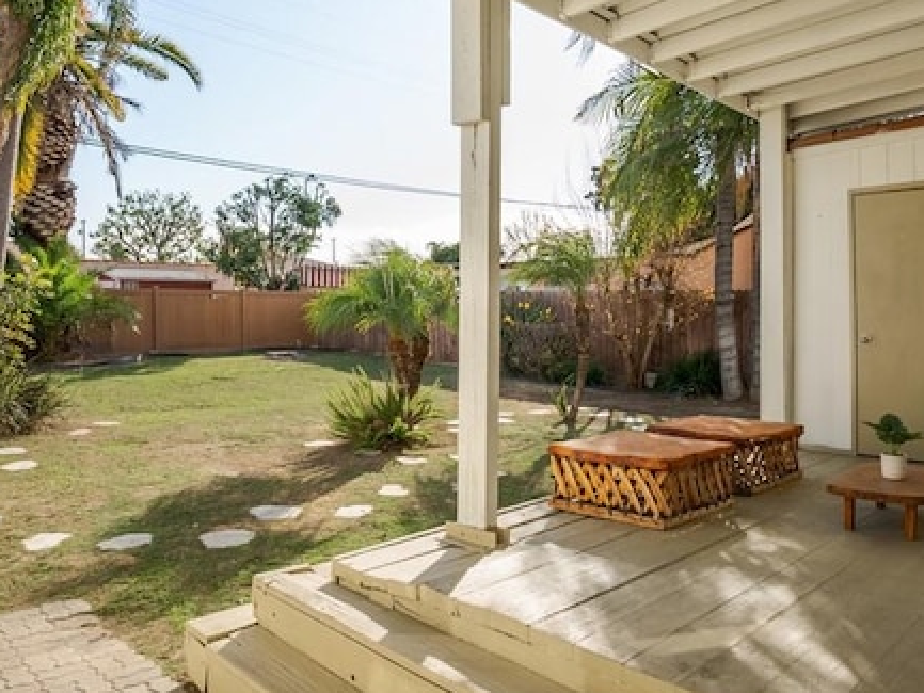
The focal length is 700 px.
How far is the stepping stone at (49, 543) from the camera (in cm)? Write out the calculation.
Opposite edges: (23, 545), (71, 536)
Real size: about 27.5 cm
Size in the image = sqrt((71 - 23)^2 + (545 - 536)^2) = 49 px
Distance = focal length * real size / size in the image = 700 * 27.5 / 49 = 392.9 cm
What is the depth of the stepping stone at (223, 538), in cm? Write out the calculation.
Opposite edges: (199, 540), (256, 534)
Real size: about 32.3 cm
Size in the image = sqrt((256 - 199)^2 + (540 - 534)^2) = 57 px
Distance = focal length * real size / size in the image = 700 * 32.3 / 57 = 396.7 cm
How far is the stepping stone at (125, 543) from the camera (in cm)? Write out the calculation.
Opposite edges: (98, 548), (152, 536)
Real size: about 31.1 cm
Size in the image = sqrt((152 - 98)^2 + (548 - 536)^2) = 55 px
Distance = focal length * real size / size in the image = 700 * 31.1 / 55 = 395.8 cm
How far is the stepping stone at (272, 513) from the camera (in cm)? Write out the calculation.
Opposite edges: (249, 513), (301, 513)
Real size: about 33.1 cm
Size in the image = 301 - 249 = 52 px
Distance = focal length * real size / size in the image = 700 * 33.1 / 52 = 445.6 cm
